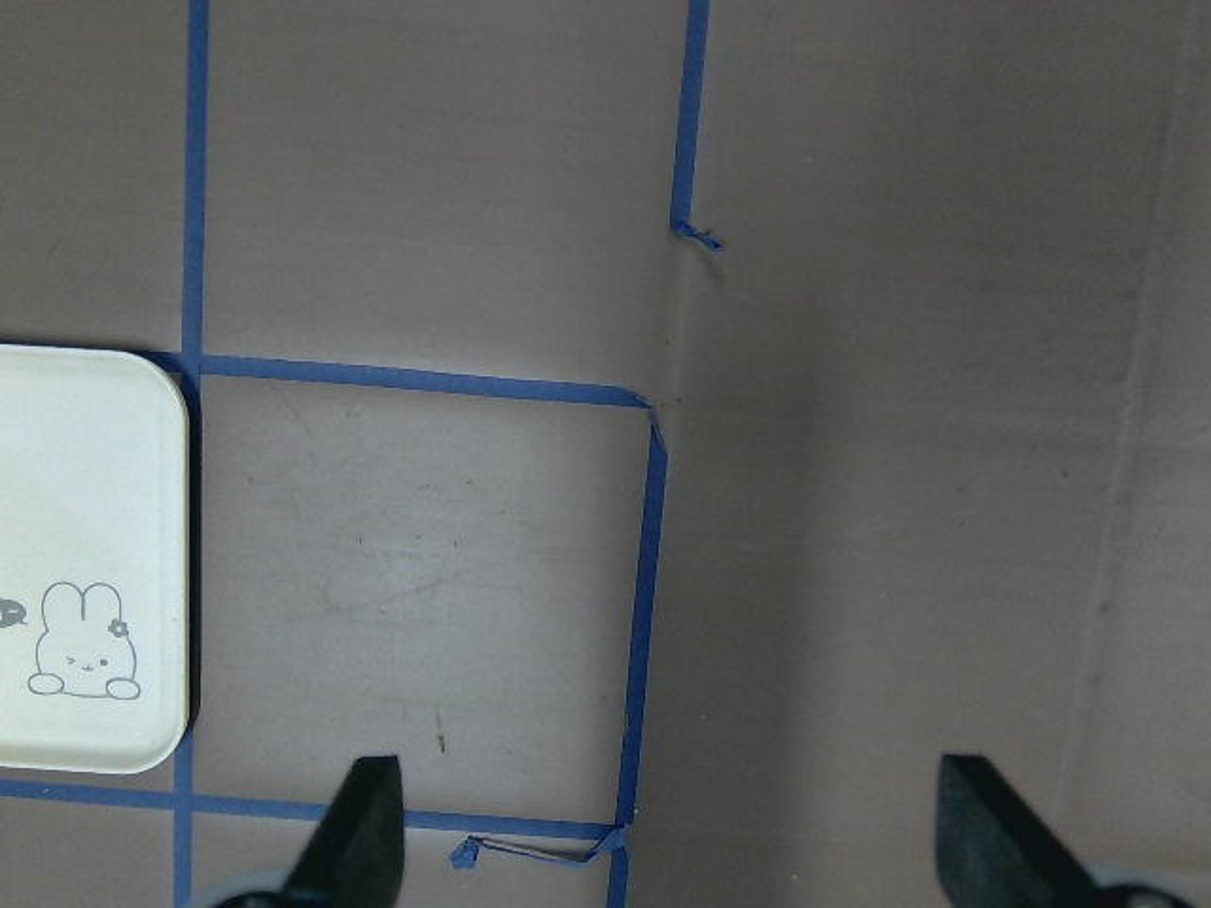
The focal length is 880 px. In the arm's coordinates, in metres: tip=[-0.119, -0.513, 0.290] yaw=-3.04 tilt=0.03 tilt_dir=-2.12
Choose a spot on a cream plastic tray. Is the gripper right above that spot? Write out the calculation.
Cream plastic tray: at (95, 434)
Where the gripper would land: (628, 516)
Error right in the image ≈ -0.271 m
Error up in the image ≈ 0.049 m
Image right, in the arm's axes = (cos(yaw), sin(yaw)) = (cos(-3.04), sin(-3.04)) = (-0.995, -0.101)
Image up, in the arm's axes = (-sin(yaw), cos(yaw)) = (0.101, -0.995)
Move = error right × image right + error up × image up = -0.271 × (-0.995, -0.101) + 0.049 × (0.101, -0.995) = (0.275, -0.021) m
Target = tip + move = (-0.119, -0.513) + (0.275, -0.021) = (0.156, -0.534) m
Distance to move = √(0.275² + (-0.021)²) = 0.276 m
Lined up (within 0.02 m)? 0.276 ≥ 0.02, so no
